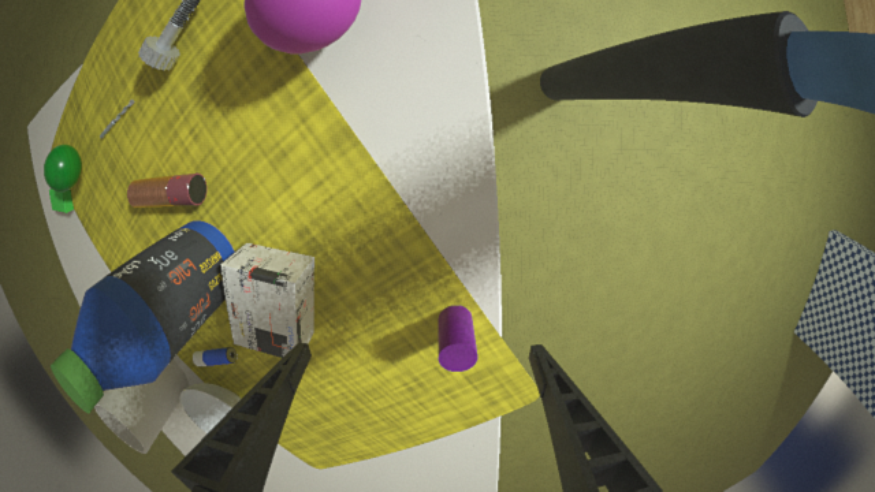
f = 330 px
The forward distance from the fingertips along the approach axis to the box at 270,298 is 0.045 meters.
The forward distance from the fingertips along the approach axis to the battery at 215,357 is 0.066 meters.
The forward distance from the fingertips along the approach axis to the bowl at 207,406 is 0.069 meters.
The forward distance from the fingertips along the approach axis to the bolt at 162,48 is 0.062 meters.
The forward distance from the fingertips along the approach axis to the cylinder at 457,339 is 0.045 meters.
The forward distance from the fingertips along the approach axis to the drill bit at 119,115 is 0.077 meters.
